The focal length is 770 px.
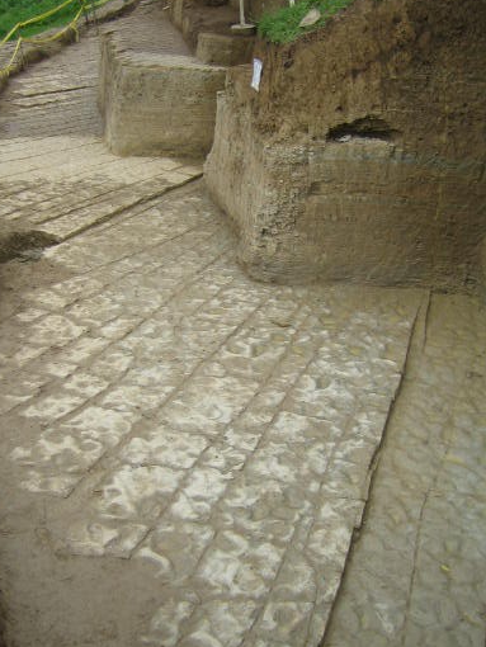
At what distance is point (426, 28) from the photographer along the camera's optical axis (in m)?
5.33

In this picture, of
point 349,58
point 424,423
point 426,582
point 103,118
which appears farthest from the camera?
point 103,118

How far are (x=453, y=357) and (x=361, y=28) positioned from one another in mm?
2430

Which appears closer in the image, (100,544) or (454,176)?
(100,544)

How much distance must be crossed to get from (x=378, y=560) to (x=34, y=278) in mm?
3470

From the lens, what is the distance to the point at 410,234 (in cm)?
589

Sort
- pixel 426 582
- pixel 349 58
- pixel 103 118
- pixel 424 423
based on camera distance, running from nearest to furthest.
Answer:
1. pixel 426 582
2. pixel 424 423
3. pixel 349 58
4. pixel 103 118

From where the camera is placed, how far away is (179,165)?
8.33m

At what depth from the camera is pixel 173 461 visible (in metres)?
4.16

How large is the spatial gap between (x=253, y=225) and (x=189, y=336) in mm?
1245

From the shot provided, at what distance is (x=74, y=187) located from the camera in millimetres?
7445

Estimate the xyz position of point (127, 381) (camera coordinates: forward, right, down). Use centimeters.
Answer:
(479, -72, 36)

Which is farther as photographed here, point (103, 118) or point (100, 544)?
point (103, 118)

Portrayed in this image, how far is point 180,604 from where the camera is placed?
3.38 meters

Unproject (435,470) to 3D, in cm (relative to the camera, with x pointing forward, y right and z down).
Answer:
(431, 107, 82)

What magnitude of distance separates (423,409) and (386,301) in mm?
1297

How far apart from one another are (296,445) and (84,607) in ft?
4.98

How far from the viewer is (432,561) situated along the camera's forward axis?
12.2 ft

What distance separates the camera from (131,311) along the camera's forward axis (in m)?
5.55

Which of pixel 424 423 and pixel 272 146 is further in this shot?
pixel 272 146

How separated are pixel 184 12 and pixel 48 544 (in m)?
8.50

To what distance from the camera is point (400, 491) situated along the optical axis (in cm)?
414

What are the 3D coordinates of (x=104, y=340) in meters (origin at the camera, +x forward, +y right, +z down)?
(5.17, -0.93, 0.11)
